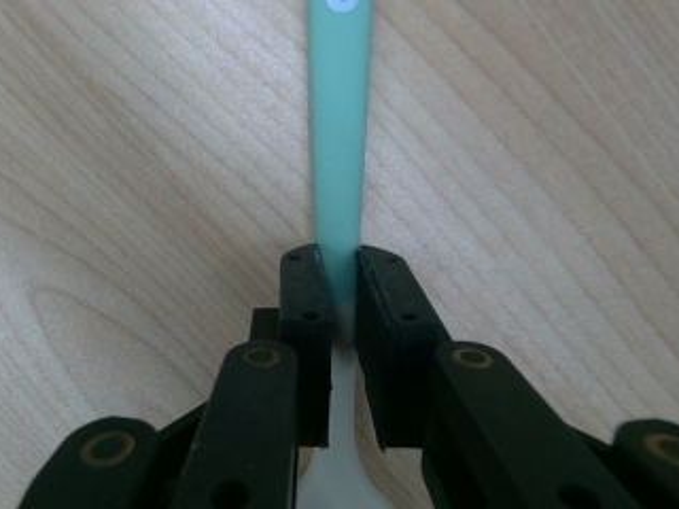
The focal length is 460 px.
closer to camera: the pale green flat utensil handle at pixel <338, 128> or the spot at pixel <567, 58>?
the pale green flat utensil handle at pixel <338, 128>
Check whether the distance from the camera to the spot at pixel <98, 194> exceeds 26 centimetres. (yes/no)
no
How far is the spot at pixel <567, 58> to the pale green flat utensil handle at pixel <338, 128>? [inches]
around 2.6 inches
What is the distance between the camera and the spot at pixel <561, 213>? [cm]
around 11.9 centimetres
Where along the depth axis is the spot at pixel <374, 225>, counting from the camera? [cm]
around 10.9 centimetres
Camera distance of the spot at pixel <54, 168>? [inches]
around 4.1 inches
